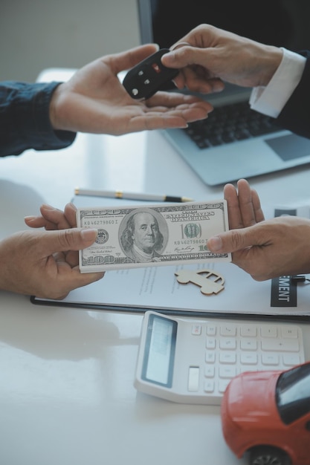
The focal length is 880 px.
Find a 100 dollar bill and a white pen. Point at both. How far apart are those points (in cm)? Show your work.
100 dollar bill: at (152, 235), depth ≈ 91.3 cm
White pen: at (128, 194), depth ≈ 105.6 cm
Difference in the image plane ≈ 5.6 cm
Depth difference = 105.6 - 91.3 = 14.3 cm
Distance = sqrt(difference in the image plane^2 + depth difference^2) = sqrt(5.6^2 + 14.3^2) = 15.4 cm
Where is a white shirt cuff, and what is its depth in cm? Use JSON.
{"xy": [279, 85], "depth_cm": 106.8}
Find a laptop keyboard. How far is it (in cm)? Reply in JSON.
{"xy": [230, 125], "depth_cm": 114.9}
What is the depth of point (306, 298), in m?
0.91
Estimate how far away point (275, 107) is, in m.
1.08
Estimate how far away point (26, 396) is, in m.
0.84
